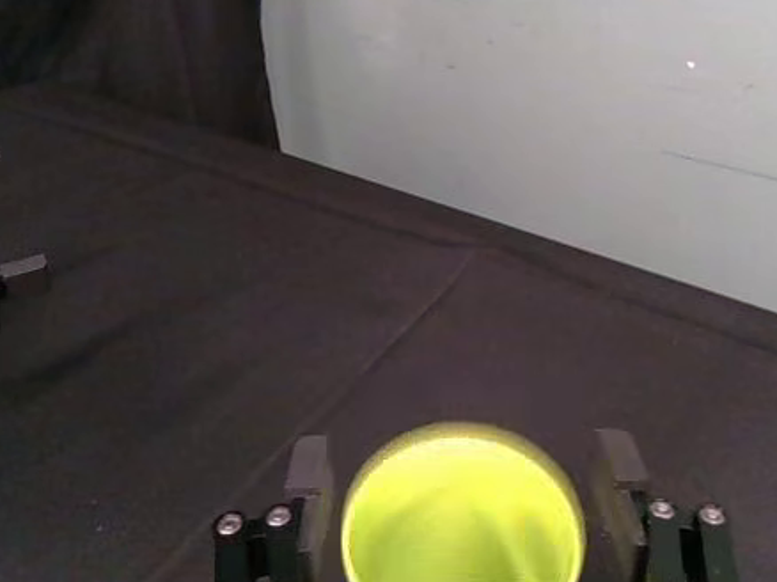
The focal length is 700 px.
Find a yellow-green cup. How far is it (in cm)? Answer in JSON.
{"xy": [460, 511], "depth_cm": 19.3}
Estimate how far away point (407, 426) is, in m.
0.34
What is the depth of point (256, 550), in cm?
15.0
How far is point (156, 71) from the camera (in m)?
0.83
